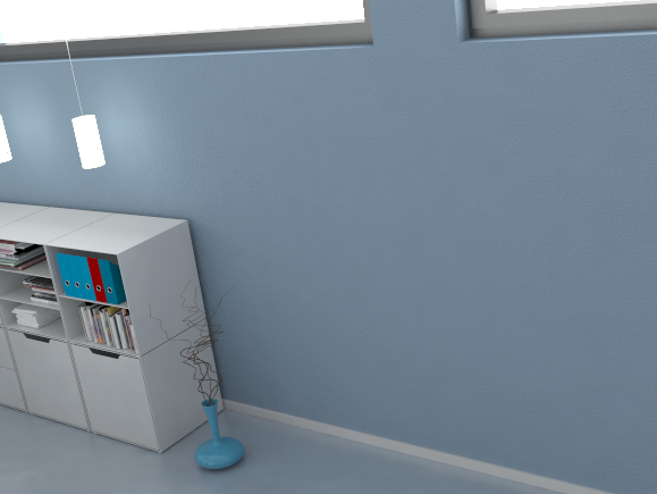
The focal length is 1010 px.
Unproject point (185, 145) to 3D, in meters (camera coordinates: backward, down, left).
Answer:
(-5.19, -0.52, 0.74)

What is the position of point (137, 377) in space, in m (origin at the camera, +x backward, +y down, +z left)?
(-5.19, 0.68, 1.00)

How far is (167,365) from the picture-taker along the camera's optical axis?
5.29 metres

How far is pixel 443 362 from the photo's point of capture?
4702mm

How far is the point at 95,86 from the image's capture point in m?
5.43

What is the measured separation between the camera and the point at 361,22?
14.6ft

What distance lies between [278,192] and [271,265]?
0.41 m

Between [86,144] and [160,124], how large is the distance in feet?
1.30

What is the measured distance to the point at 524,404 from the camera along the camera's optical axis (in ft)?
14.8

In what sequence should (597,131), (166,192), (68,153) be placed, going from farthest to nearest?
1. (68,153)
2. (166,192)
3. (597,131)

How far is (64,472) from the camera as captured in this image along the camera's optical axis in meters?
5.24

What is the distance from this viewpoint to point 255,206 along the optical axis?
504 centimetres

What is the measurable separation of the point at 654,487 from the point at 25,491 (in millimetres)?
3070

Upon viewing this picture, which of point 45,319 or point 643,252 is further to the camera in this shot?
point 45,319

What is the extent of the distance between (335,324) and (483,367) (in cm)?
81

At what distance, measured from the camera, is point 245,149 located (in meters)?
4.96

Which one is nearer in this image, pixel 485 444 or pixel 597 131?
pixel 597 131

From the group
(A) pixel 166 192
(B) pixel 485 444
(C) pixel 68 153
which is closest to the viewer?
(B) pixel 485 444

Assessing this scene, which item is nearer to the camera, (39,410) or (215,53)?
(215,53)

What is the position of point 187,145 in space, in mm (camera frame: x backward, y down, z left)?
(-5178, -519, 725)

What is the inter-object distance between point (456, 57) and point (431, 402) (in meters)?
1.65

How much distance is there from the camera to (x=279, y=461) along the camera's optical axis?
508 centimetres

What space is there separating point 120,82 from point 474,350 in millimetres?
2321
